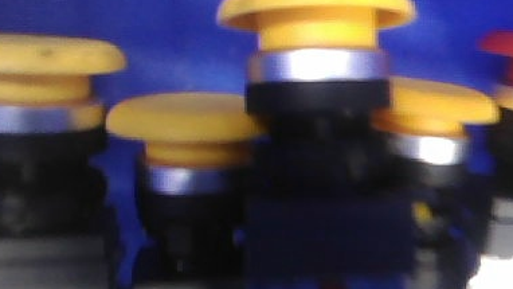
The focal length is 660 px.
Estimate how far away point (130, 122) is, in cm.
13.8
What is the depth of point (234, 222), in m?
0.15
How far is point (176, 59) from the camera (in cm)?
16.8
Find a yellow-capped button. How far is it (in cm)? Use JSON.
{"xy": [314, 11], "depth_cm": 12.0}
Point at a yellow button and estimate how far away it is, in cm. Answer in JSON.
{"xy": [429, 108], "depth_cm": 14.6}
